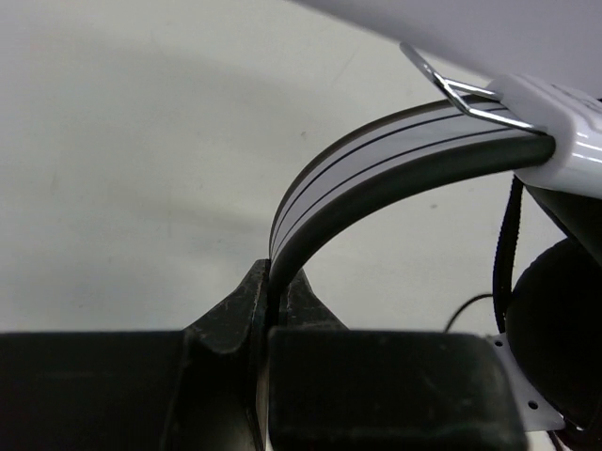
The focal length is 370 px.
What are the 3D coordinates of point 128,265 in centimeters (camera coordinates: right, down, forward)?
(-17.3, 3.8, 38.5)

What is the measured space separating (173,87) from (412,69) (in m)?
0.34

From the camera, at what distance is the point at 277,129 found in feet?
1.49

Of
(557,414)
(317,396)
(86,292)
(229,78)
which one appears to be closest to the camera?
(317,396)

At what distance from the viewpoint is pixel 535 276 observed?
7.04 inches

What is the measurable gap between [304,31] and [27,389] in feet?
1.71

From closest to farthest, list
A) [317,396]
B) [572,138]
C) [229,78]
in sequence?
[317,396] < [572,138] < [229,78]

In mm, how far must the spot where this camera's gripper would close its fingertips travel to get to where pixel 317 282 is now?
309

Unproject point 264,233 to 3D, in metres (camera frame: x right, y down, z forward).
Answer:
(-0.034, 0.005, 0.436)

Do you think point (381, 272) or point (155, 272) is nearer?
point (155, 272)

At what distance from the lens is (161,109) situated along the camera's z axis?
0.41 m

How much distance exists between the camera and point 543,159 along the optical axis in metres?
0.08

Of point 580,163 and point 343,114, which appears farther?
point 343,114

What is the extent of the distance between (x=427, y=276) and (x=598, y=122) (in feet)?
1.48

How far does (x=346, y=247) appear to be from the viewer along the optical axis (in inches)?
18.49

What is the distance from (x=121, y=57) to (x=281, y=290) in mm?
400

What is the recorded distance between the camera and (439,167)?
0.276ft

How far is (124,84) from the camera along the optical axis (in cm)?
39.8

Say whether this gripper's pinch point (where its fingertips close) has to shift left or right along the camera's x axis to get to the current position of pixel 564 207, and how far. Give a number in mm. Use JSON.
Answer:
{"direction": "right", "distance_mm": 84}

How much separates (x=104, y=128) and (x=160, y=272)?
0.539 feet

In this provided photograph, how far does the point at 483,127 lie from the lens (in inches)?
3.42

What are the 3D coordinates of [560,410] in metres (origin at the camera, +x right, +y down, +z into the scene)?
(0.113, 0.077, 0.155)

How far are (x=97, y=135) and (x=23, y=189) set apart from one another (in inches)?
3.44

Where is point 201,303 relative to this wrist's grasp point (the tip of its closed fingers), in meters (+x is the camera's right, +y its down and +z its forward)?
(-0.096, 0.066, 0.256)

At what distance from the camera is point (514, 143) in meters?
0.08

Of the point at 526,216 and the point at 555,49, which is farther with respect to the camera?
the point at 526,216

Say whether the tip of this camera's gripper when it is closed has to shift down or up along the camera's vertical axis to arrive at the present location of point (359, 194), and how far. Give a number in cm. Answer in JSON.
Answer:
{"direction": "up", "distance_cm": 2.5}
